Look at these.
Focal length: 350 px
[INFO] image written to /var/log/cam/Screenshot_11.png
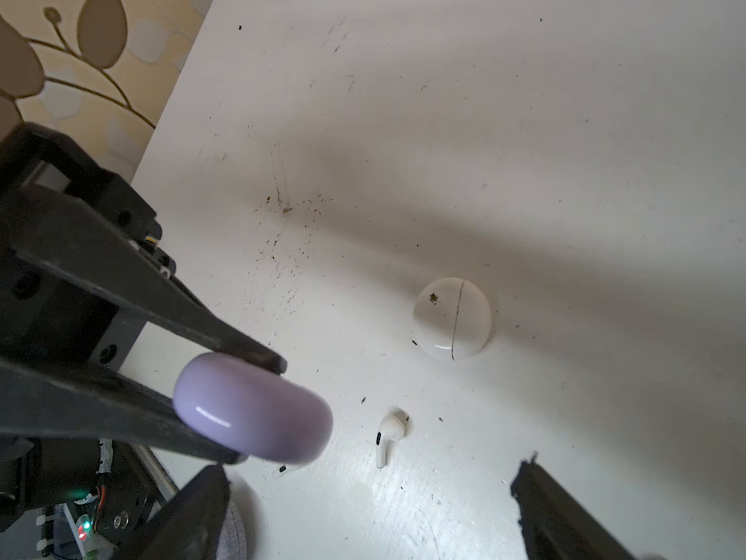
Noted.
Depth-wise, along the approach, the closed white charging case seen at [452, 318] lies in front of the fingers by twelve centimetres.
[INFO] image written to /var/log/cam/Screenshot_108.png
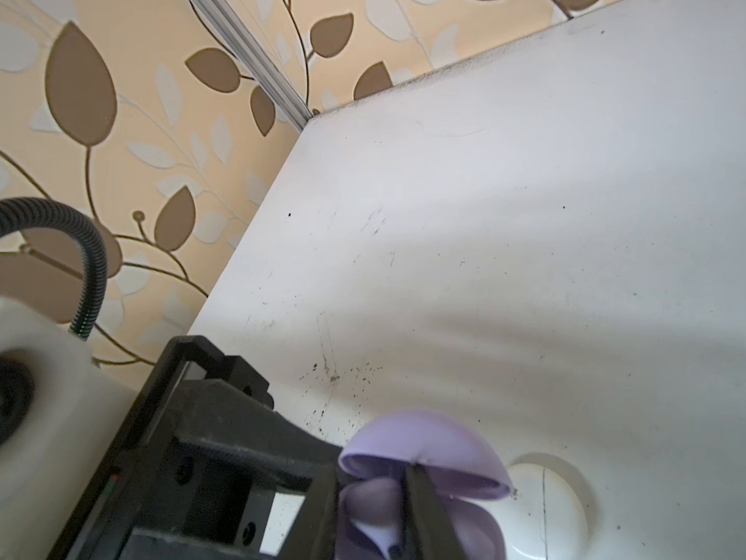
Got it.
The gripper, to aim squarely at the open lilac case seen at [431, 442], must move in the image up.
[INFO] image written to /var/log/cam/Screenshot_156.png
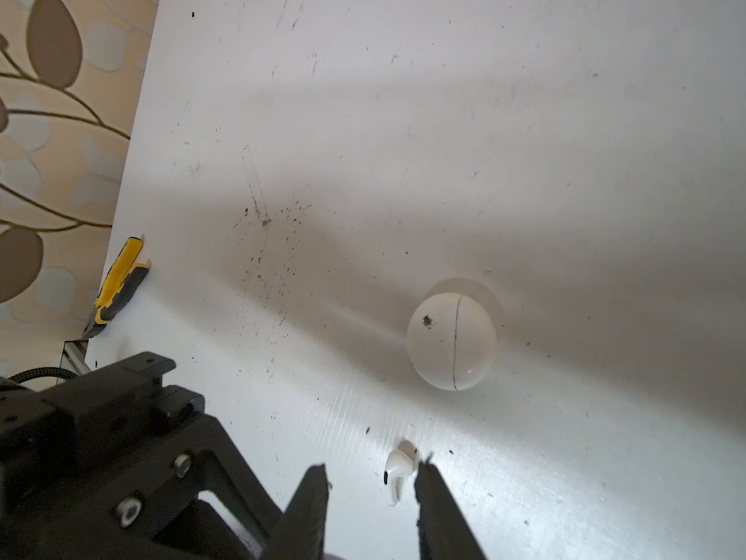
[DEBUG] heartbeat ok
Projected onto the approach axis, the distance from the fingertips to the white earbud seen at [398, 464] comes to eight centimetres.
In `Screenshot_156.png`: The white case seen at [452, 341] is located ten centimetres from the end effector's fingertips.
